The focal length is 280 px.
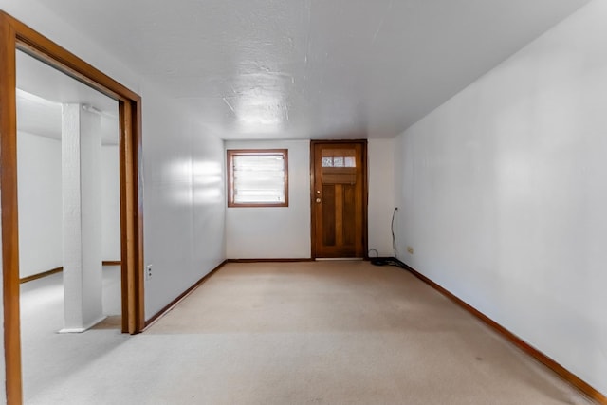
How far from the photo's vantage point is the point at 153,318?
8.43 feet

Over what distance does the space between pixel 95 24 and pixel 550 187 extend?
2985 millimetres

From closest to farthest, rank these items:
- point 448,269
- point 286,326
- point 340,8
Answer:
point 340,8
point 286,326
point 448,269

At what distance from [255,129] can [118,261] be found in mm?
3412

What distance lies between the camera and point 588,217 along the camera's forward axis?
62.0 inches

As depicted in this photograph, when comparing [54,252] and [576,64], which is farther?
[54,252]

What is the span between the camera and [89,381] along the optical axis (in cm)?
173

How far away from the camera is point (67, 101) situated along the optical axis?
2.48 meters

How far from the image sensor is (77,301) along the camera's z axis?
8.05ft

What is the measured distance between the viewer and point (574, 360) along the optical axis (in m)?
1.65

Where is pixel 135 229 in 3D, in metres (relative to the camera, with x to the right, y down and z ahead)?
(-1.39, 0.22, 2.34)

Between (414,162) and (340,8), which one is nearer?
(340,8)

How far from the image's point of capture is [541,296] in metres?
1.89

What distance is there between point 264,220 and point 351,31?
377cm

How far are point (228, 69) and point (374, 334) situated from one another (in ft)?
7.89

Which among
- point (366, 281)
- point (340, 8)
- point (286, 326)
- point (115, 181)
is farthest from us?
point (115, 181)

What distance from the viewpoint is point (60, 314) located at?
9.09 ft

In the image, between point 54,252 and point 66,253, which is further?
point 54,252

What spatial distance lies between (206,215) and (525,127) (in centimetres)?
366

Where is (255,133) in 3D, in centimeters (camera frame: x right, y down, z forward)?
(-75, -109, 447)

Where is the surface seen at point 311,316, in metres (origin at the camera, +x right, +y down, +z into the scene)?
(0.08, 1.07, 2.67)

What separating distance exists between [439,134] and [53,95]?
12.5ft

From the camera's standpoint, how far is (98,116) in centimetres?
276
